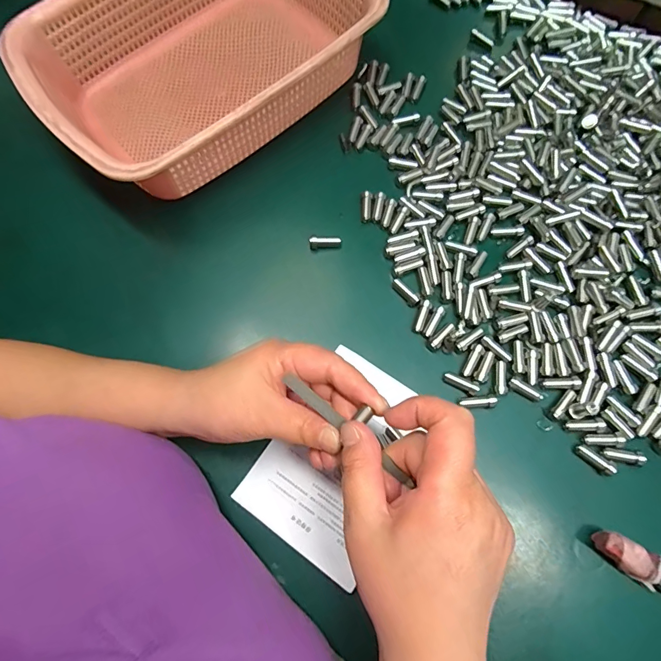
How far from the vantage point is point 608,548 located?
0.877 ft

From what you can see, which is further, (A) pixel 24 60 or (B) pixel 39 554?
(A) pixel 24 60

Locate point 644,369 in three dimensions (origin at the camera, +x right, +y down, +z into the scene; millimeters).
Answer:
(243, 30, 316)

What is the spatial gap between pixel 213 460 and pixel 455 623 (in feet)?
0.62

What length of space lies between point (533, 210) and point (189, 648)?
39.2cm

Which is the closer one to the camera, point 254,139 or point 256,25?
point 254,139

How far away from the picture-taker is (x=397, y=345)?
1.107ft

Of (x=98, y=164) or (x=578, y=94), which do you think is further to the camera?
(x=578, y=94)

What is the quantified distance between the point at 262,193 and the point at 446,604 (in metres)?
0.33

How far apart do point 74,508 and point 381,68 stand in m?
0.45

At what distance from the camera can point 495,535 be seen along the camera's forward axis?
19.1cm

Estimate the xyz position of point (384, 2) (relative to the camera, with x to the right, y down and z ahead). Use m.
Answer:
(0.045, -0.275, 0.343)

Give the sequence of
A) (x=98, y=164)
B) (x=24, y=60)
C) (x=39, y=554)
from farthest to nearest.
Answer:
(x=24, y=60) > (x=98, y=164) > (x=39, y=554)

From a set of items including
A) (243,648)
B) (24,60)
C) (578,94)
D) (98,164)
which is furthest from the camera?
(578,94)

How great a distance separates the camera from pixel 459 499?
0.18 meters

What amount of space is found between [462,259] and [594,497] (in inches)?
8.04

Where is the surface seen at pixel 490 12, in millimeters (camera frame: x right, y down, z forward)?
(174, -346, 443)

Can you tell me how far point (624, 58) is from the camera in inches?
16.09

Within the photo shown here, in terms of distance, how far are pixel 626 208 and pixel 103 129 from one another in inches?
19.30

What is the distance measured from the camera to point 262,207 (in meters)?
0.37

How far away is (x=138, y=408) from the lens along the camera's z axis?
24.9 cm

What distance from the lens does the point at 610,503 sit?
293 mm

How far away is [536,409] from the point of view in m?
0.32
